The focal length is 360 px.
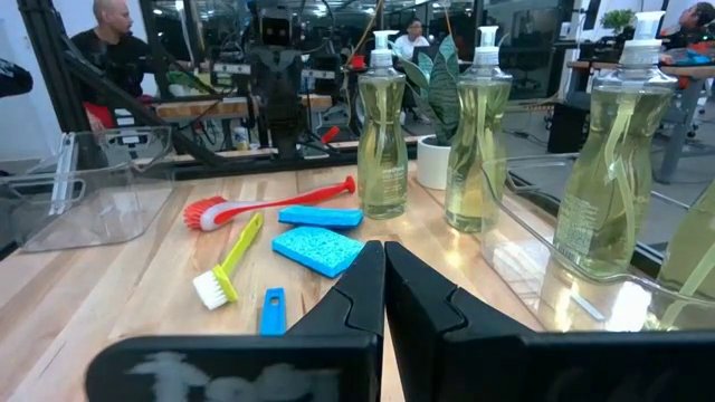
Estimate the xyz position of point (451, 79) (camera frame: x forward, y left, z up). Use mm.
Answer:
(535, -142, 178)

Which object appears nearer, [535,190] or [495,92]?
[495,92]

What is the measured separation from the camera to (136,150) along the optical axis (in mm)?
651

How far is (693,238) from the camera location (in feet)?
0.691

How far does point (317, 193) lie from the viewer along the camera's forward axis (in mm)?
569

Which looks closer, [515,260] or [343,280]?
[343,280]

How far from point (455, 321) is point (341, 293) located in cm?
2.2

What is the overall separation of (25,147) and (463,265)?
4.319 meters

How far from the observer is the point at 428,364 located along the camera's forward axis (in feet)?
0.221

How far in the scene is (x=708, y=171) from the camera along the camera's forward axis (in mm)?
2911

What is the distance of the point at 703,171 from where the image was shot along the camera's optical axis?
9.568 ft

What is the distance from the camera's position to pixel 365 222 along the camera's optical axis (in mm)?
512

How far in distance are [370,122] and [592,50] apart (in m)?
4.028

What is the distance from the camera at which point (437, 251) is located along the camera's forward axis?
0.439 metres

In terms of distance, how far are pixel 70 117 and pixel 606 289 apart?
81.0 cm

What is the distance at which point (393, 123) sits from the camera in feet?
1.591

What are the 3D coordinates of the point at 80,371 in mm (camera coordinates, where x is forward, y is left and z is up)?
(291, 223, -139)

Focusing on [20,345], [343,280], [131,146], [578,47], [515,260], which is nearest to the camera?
[343,280]

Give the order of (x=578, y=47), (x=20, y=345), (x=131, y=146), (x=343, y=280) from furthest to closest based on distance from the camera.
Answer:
(x=578, y=47), (x=131, y=146), (x=20, y=345), (x=343, y=280)

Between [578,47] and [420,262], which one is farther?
[578,47]

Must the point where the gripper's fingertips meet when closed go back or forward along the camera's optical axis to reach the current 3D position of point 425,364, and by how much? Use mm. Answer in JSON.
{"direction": "back", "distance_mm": 40}

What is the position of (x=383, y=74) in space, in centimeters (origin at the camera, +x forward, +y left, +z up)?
(46.3, -3.5, 16.0)

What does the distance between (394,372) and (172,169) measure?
1.782 feet

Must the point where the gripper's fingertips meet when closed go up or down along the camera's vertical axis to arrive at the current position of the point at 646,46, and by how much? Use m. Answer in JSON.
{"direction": "up", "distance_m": 0.148}

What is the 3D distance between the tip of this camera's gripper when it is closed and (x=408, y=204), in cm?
45.9

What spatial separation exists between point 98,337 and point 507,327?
38.2 centimetres

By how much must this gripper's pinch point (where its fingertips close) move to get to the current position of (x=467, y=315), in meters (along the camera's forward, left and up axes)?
(-0.045, -0.009, -0.002)
